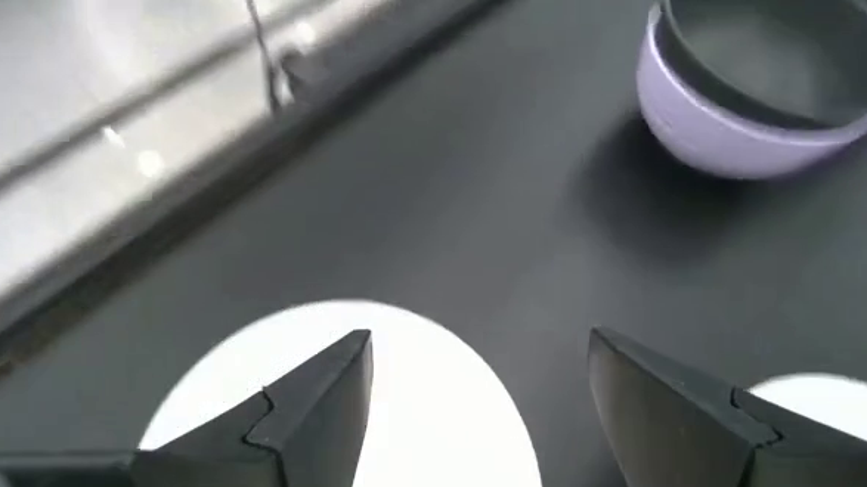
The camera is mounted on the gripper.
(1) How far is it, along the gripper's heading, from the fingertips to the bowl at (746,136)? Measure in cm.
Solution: The forward distance from the fingertips along the approach axis to the bowl at (746,136) is 20.8 centimeters.
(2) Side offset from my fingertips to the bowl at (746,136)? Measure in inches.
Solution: Measured sideways from the fingers, the position of the bowl at (746,136) is 7.1 inches to the right.
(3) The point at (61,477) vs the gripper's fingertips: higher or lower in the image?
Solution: In the image, the point at (61,477) appears lower than the gripper's fingertips.
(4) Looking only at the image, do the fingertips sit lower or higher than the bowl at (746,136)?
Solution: In the image, the fingertips appear lower than the bowl at (746,136).
